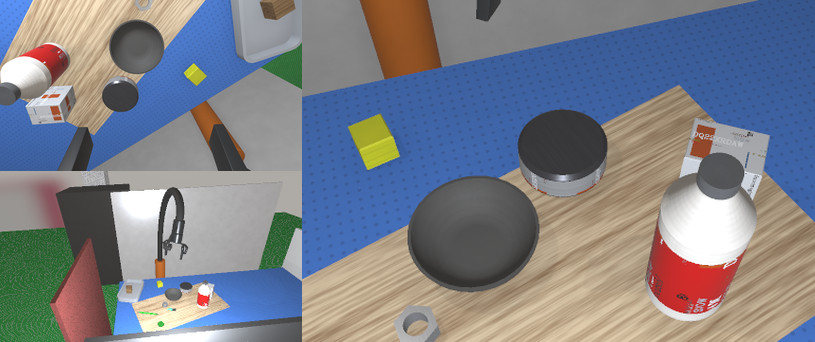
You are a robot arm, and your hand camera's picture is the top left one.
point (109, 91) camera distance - 40.6 centimeters.
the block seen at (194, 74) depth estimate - 41.2 centimeters.
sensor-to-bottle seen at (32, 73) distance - 27.4 centimeters.
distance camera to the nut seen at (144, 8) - 35.4 centimeters.
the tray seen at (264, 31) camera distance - 41.4 centimeters.
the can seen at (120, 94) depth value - 41.2 centimeters.
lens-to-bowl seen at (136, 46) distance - 39.9 centimeters.
